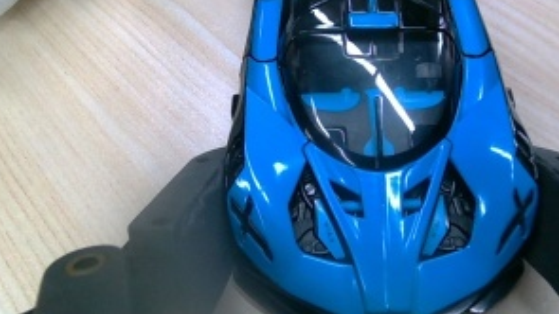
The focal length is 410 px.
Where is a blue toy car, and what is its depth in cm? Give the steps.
Location: (381, 173)
Opposite edges: (232, 132), (523, 132)
Size in pixels = 523 - 232 = 291 px
Real size ≈ 5.8 cm
Depth = focal length · real size / size in pixels = 410 · 5.8 / 291 = 8.2 cm
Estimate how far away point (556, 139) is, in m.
0.117
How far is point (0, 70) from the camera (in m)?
0.134
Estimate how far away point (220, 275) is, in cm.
8.0
